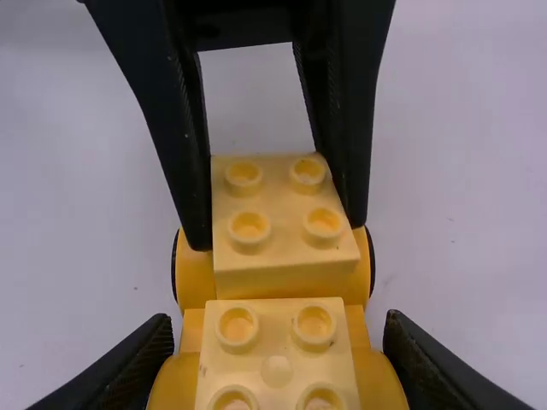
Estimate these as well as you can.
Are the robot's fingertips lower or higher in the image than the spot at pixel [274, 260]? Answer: lower
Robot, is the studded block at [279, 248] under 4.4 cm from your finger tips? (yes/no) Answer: yes
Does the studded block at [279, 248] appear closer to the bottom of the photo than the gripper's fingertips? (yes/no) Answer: no
